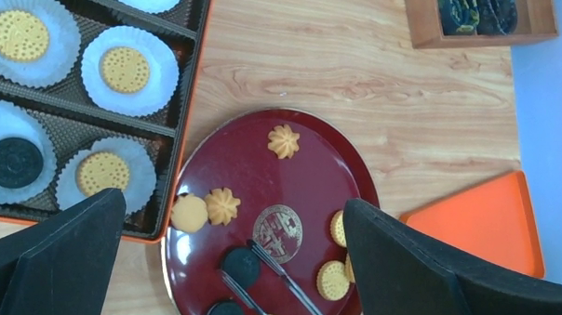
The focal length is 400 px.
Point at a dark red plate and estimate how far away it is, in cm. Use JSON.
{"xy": [309, 182], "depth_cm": 51.1}
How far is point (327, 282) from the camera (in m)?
0.50
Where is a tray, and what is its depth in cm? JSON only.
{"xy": [76, 122], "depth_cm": 38.6}
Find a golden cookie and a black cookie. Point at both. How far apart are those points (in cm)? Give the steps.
Golden cookie: at (19, 31), depth ~ 36.2 cm
Black cookie: at (13, 158), depth ~ 35.2 cm
Difference in the image plane ~ 11.6 cm
Depth difference = 36.2 - 35.2 = 1.0 cm
Straight-line distance = sqrt(difference in the image plane**2 + depth difference**2) = sqrt(11.6**2 + 1.0**2) = 11.6 cm
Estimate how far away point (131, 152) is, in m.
0.40
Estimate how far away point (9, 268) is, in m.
0.07
